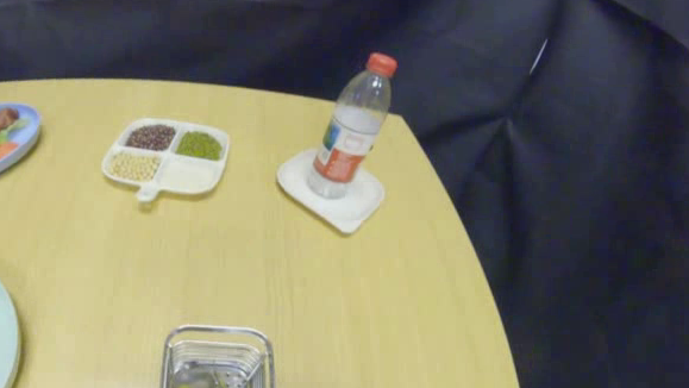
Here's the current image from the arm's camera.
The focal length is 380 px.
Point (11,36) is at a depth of 55.3 cm.
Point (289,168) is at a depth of 53.5 cm.
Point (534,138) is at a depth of 84.1 cm.
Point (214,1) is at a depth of 67.6 cm.
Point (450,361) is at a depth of 39.0 cm.
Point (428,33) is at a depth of 80.0 cm.
